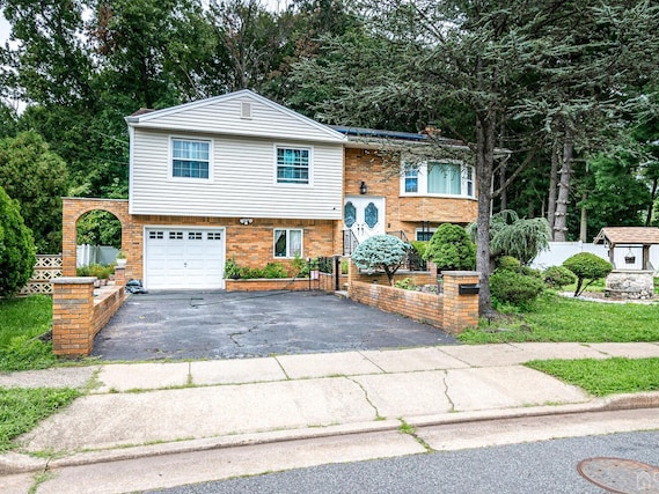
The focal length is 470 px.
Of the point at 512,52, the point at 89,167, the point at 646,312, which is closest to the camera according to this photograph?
the point at 512,52

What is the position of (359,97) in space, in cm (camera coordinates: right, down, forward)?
(59, -293, 929)

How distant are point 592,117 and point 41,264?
14.8m

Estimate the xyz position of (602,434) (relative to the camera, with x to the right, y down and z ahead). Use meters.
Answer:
(2.45, 1.68, 4.23)

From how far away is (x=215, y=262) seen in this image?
16.8 metres

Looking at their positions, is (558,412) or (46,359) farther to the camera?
(46,359)

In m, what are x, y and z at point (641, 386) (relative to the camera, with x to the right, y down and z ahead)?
(3.45, 1.55, 5.24)

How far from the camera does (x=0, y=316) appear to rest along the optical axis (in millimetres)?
9180

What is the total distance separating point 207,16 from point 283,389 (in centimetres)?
2777

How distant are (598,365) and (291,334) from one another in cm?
454

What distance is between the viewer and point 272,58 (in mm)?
28693

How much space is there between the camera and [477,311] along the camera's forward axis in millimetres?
8219

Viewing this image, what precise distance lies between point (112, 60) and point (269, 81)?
8.85 metres

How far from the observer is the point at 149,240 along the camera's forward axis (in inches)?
634

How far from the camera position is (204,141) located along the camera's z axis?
16120mm

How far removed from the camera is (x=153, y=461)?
3657 mm

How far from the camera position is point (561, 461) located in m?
3.66

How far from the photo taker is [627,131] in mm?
9627

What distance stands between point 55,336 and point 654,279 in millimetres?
21473

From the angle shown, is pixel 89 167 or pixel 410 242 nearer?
pixel 410 242

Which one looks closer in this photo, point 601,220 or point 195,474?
point 195,474

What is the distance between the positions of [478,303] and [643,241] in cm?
740

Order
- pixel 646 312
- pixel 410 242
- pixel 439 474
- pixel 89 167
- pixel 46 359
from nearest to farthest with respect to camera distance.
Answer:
pixel 439 474, pixel 46 359, pixel 646 312, pixel 410 242, pixel 89 167
